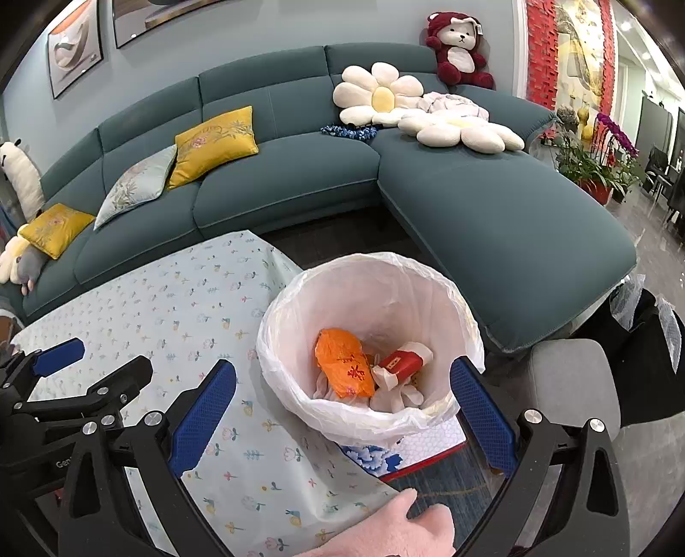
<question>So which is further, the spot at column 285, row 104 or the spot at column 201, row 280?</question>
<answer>The spot at column 285, row 104</answer>
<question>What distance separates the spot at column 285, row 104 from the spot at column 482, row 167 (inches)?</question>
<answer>Approx. 39.9 inches</answer>
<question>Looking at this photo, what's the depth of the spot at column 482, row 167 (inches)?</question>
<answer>Approx. 26.3 inches</answer>
